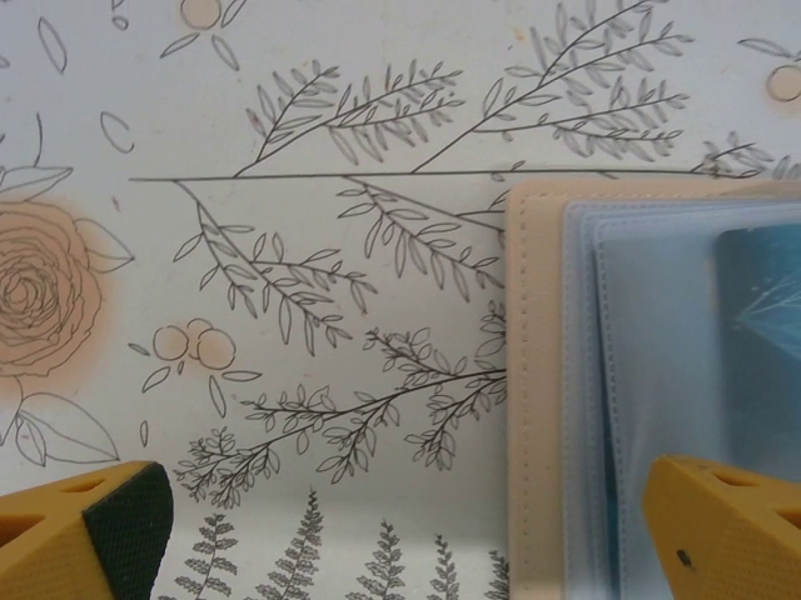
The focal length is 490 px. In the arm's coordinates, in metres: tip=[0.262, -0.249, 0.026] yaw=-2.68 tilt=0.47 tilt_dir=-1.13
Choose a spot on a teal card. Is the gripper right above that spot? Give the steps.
Teal card: at (757, 325)
Going straight down, the gripper lands at: (404, 455)
Offset right in the picture ≈ 0.075 m
Offset up in the picture ≈ 0.029 m
Picture right, in the arm's axes = (cos(yaw), sin(yaw)) = (cos(-2.68), sin(-2.68)) = (-0.895, -0.445)
Picture up, in the arm's axes = (-sin(yaw), cos(yaw)) = (0.445, -0.895)
Move = offset right · picture right + offset up · picture up = 0.075 · (-0.895, -0.445) + 0.029 · (0.445, -0.895) = (-0.054, -0.059) m
Target = tip + move = (0.262, -0.249) + (-0.054, -0.059) = (0.208, -0.308) m
Length of the move = √((-0.054)² + (-0.059)²) = 0.080 m
Lined up (within 0.02 m)? 0.080 ≥ 0.02, so no
